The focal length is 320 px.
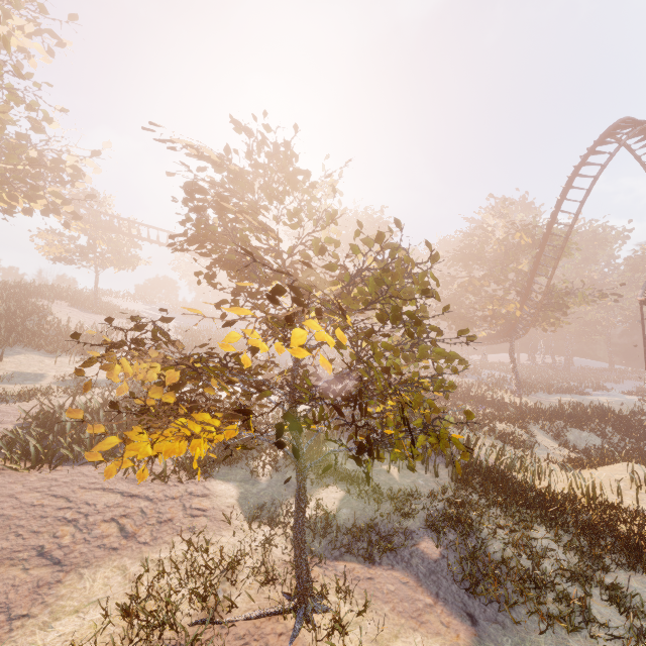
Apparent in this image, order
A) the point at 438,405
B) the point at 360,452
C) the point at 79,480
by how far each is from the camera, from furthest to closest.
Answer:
the point at 438,405
the point at 79,480
the point at 360,452

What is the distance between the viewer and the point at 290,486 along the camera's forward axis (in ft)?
31.0

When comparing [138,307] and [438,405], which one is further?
[138,307]

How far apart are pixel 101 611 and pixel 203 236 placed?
615 cm

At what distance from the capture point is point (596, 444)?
20.5 metres

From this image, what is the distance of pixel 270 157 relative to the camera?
15.1ft

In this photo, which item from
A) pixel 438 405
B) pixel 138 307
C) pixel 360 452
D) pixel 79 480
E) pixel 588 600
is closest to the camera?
pixel 360 452

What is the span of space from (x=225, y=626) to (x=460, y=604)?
157 inches

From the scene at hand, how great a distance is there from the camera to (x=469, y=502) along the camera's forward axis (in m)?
9.10

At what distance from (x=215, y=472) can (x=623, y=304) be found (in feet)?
304

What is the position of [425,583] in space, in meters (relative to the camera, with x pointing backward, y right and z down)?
(-6.14, 1.95, 4.96)

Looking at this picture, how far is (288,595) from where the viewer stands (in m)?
5.60

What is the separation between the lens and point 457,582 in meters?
6.19

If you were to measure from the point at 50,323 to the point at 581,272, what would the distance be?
94163 mm

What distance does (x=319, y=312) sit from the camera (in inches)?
140

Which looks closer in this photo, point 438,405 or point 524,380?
point 438,405

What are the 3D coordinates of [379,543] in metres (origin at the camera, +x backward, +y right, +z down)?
(-7.06, 1.22, 4.82)

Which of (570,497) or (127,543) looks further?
(570,497)

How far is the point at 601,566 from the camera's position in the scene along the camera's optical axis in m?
7.37

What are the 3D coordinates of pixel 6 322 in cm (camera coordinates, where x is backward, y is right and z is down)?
(-2242, -2197, -4)

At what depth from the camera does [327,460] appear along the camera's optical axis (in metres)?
11.1

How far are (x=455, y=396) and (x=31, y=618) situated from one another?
29.6 meters

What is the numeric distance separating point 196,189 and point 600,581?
1083 cm
